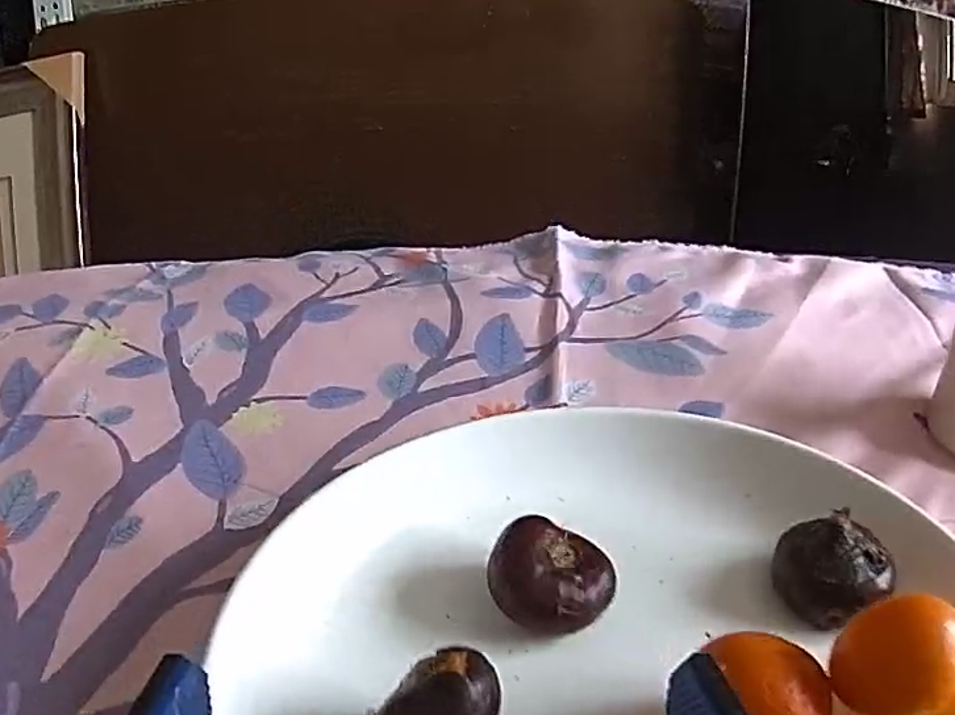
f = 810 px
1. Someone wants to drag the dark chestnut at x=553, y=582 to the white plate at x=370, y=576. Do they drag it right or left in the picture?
left
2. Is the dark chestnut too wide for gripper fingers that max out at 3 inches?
no
